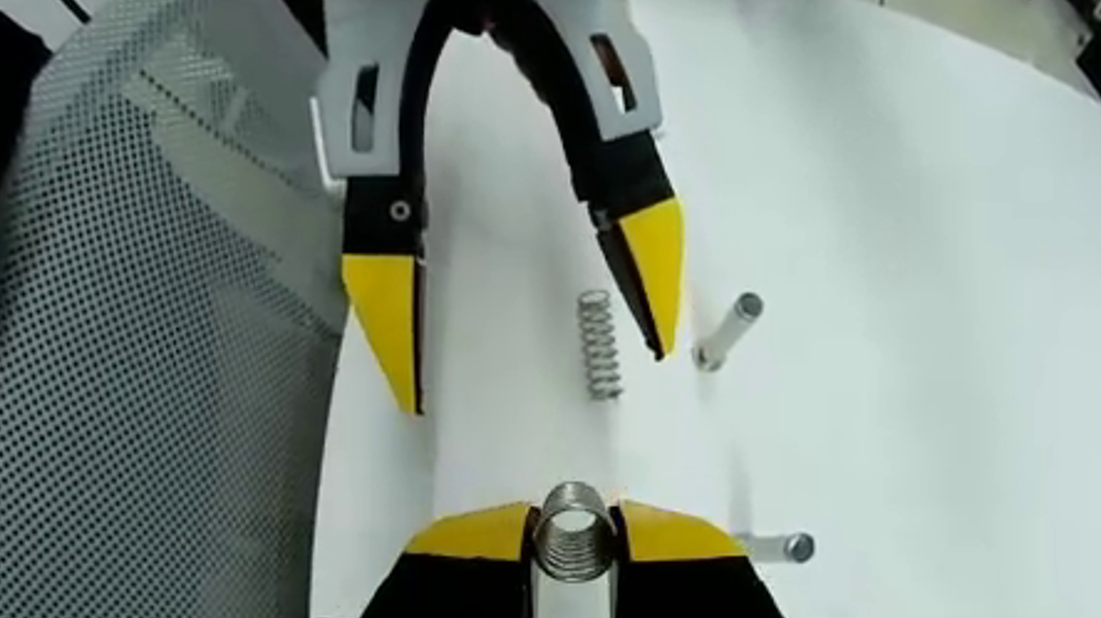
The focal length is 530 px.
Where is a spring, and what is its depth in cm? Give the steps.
Location: (598, 343)
Edge pixels: (590, 290), (606, 398)
Apparent size = sqrt((606 - 590)^2 + (398 - 290)^2) = 109 px
Actual size: about 5.4 cm
Depth = focal length * actual size / apparent size = 530 * 5.4 / 109 = 26.3 cm
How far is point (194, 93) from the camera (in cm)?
19.2
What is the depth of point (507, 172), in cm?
29.8
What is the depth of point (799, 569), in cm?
19.7
